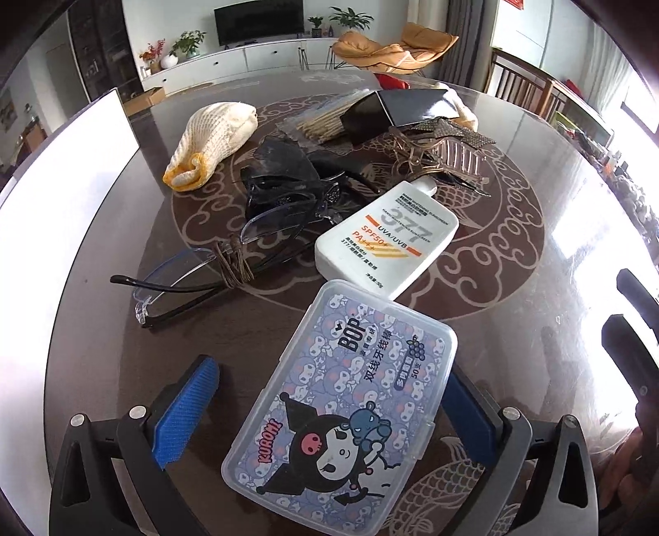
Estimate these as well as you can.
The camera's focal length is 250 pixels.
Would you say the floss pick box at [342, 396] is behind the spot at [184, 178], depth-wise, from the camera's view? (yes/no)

no

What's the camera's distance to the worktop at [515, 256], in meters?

approximately 0.146 m

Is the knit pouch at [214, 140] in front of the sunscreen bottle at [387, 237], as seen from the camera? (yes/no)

no

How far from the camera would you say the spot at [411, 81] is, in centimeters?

approximately 35.5 cm

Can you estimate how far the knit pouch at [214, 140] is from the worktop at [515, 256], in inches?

approximately 9.5 in

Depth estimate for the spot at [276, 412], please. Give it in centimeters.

approximately 7.5 cm

